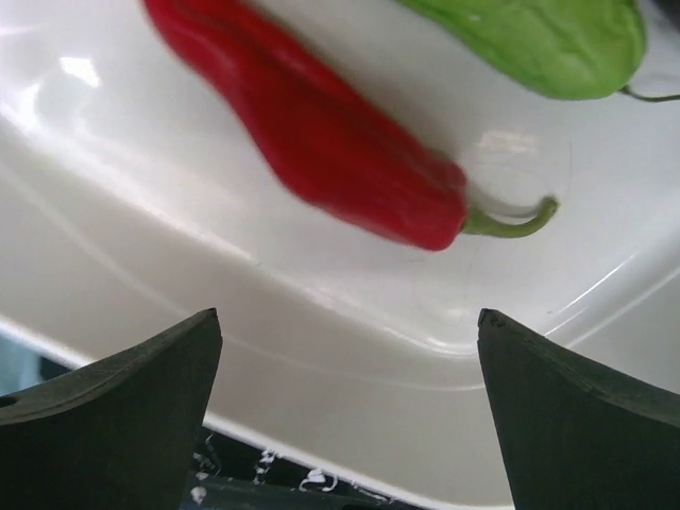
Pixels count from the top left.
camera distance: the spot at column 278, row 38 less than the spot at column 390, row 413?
yes
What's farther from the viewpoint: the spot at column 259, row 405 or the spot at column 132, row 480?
The spot at column 259, row 405 lies farther out.
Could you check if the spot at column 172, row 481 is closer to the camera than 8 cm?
no
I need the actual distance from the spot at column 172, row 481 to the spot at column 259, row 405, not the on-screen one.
My estimate is 10.0 cm.
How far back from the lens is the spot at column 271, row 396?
Roughly 21.5 cm.
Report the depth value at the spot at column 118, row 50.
I'd estimate 19.2 cm.
